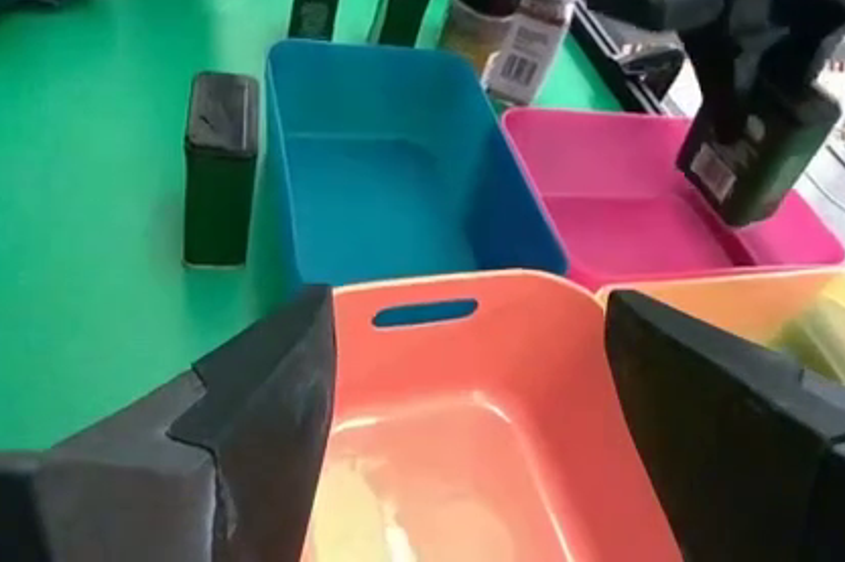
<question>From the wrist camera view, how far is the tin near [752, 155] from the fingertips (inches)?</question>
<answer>11.6 in.</answer>
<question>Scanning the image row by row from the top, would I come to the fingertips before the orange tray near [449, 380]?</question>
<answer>Yes.</answer>
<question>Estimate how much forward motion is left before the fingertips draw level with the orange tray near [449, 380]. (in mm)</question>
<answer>166 mm.</answer>
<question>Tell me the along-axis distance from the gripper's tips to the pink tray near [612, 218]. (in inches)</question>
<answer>12.7 in.</answer>
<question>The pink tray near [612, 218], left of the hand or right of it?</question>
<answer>Right.</answer>
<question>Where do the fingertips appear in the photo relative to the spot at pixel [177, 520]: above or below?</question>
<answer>Above.</answer>
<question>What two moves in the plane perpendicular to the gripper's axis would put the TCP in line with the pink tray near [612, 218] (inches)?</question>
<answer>4.7 in right; 4.4 in down.</answer>
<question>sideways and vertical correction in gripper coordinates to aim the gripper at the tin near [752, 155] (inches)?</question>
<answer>6.5 in right; 1.7 in down.</answer>
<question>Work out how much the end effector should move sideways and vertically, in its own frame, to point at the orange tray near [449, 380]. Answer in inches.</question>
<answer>0.1 in right; 5.2 in down.</answer>
